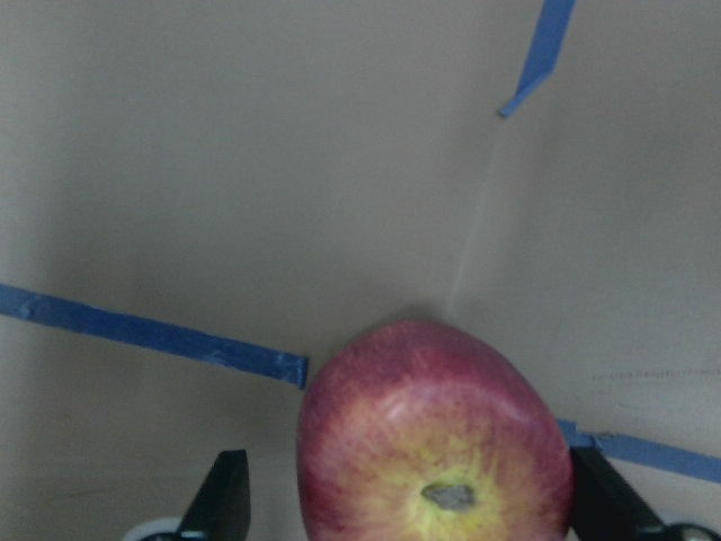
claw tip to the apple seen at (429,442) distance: 1.3 in
